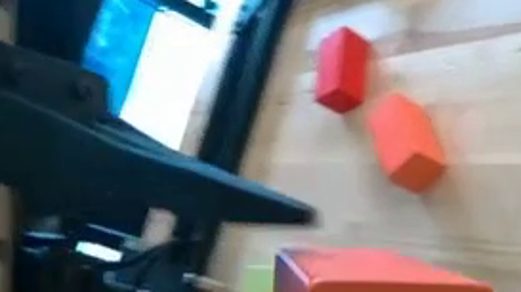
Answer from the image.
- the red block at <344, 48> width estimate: 3.9 cm
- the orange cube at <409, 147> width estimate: 4.2 cm
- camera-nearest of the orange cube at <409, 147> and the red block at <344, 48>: the orange cube
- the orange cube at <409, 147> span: 7.0 cm
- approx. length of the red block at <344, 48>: 6.9 cm
